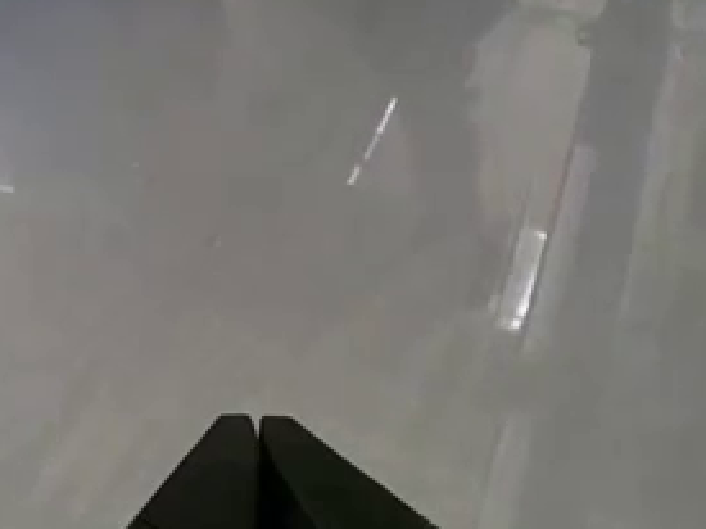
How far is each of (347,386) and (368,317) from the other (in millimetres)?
26

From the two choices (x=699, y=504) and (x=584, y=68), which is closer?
(x=699, y=504)

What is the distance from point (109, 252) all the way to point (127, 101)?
81 millimetres

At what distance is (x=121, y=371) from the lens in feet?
0.730

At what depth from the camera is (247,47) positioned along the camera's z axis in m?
0.340

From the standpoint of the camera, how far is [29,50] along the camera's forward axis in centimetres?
33.3

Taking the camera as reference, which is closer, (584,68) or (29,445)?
(29,445)

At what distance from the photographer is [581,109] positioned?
1.050 feet

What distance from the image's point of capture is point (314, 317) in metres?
0.242

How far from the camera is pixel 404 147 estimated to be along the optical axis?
0.299 metres

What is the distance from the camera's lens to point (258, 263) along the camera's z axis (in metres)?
0.255

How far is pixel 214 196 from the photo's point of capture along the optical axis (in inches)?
10.87

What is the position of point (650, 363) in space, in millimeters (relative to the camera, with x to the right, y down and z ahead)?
(77, 27, 240)

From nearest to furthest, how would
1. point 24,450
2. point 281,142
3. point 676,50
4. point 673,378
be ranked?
point 24,450
point 673,378
point 281,142
point 676,50

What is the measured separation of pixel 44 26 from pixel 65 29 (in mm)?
10

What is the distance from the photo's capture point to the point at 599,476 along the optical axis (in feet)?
0.702

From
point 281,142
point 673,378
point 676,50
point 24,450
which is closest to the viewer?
point 24,450

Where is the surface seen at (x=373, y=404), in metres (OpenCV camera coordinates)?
(0.004, 0.037, 0.222)

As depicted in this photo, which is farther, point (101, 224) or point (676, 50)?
point (676, 50)

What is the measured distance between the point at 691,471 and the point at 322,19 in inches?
8.93

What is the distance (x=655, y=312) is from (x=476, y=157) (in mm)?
79

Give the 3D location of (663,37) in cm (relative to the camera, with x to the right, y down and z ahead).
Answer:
(11.7, -8.7, 35.7)

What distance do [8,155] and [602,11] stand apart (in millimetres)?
244
